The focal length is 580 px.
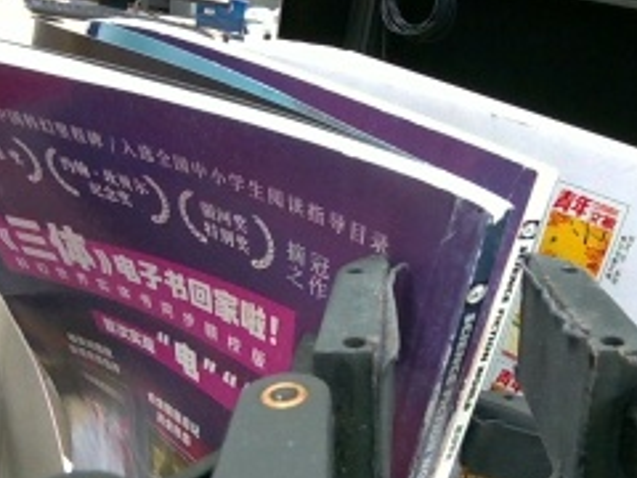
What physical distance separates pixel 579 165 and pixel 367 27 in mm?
1223

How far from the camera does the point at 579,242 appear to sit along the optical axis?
180 mm

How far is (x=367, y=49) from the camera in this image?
1326 millimetres

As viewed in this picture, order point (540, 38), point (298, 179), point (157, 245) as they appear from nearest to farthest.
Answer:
point (298, 179) → point (157, 245) → point (540, 38)

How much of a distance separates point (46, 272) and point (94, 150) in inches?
2.32

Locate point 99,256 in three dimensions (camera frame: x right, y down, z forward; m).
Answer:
(-0.063, 0.005, 0.180)

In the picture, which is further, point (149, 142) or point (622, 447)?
point (149, 142)

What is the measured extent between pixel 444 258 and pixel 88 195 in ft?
0.37

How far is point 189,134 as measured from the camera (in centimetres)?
13.2

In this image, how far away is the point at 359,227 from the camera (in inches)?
4.46

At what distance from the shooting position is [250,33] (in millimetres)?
1880

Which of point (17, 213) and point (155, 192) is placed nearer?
point (155, 192)

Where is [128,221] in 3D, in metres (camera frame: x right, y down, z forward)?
(-0.051, -0.004, 0.167)

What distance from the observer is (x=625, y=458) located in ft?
0.23

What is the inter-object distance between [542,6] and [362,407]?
1146mm

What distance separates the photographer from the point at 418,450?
11.1 cm

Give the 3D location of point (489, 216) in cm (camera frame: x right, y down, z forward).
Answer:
(2.8, -0.4, 9.0)

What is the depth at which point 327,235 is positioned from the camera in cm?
12.1

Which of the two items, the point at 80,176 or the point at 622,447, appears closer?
the point at 622,447

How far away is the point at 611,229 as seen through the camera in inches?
6.75

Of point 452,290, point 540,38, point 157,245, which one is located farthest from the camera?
point 540,38

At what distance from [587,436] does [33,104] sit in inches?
5.86

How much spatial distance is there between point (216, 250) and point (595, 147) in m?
0.12
